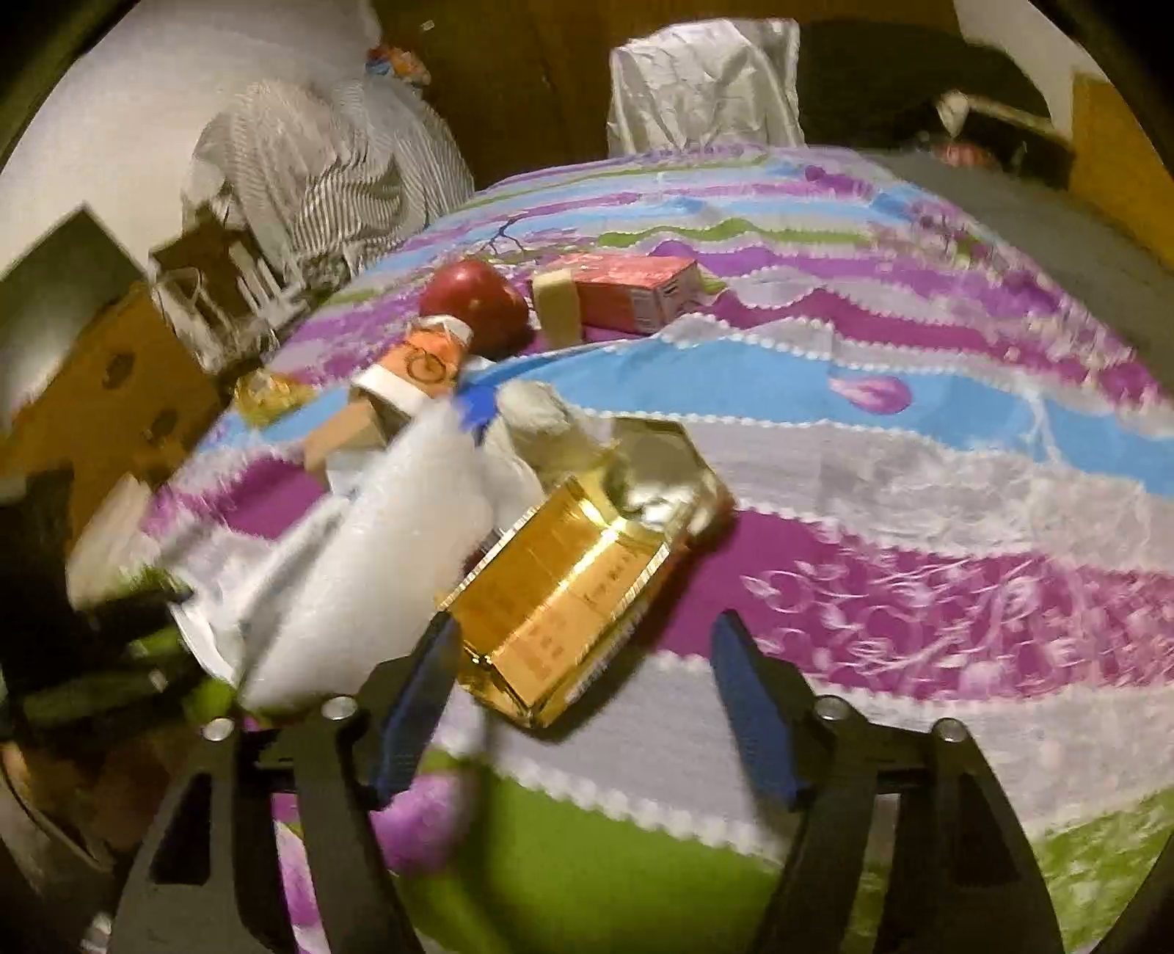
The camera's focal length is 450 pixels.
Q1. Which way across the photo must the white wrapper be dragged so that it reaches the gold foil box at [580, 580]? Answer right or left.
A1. right

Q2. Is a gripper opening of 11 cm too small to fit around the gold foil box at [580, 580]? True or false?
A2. False.

